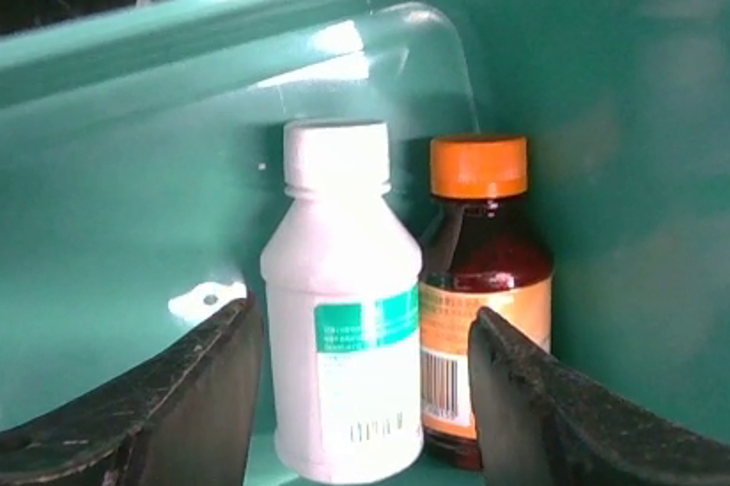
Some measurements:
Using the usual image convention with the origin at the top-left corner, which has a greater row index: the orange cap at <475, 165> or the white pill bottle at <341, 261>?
the white pill bottle
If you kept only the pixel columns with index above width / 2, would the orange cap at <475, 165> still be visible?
yes
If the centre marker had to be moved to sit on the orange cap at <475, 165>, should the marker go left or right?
right
